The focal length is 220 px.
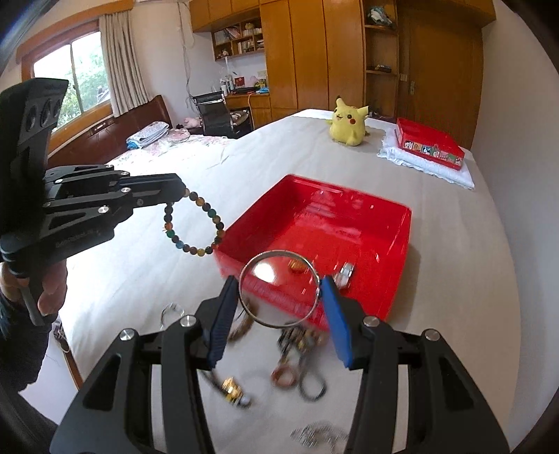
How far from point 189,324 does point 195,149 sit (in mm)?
1909

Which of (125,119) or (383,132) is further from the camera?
(125,119)

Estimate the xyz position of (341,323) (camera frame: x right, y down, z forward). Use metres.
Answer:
(0.024, 0.037, 0.075)

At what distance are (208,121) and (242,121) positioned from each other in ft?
1.41

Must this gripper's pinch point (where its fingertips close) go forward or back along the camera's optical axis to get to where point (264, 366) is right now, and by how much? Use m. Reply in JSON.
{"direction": "forward", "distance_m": 0.095}

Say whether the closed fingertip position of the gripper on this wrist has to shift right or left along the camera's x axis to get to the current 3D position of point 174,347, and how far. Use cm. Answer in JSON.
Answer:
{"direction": "left", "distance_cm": 3.6}

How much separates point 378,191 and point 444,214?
0.18 meters

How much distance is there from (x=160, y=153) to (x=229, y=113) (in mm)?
915

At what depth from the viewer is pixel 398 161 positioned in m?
0.57

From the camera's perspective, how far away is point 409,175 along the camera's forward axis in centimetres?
52.3

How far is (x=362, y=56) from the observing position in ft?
4.51

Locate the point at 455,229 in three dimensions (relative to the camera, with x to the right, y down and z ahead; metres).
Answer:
(0.386, 0.002, 0.356)

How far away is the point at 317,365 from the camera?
220mm

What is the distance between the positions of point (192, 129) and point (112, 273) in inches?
102.68

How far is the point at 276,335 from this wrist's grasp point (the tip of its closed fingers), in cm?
16.2

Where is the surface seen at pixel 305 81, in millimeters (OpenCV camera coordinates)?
(263, -1544, 1841)

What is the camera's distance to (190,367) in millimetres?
50

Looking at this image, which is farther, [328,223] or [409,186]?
[409,186]

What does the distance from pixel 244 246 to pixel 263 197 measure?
3.58 inches

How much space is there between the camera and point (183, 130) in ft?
7.27

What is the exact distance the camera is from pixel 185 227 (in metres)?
0.43

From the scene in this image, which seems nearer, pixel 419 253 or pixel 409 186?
pixel 419 253

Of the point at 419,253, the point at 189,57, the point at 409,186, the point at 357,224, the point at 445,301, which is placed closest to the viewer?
the point at 445,301

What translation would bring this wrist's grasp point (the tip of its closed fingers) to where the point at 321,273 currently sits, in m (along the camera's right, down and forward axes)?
(0.062, 0.033, 0.192)

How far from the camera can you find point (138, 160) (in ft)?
5.46

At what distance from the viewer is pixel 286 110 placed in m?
2.20

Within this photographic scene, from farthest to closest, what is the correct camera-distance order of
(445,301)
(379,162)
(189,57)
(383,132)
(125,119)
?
1. (189,57)
2. (125,119)
3. (383,132)
4. (379,162)
5. (445,301)
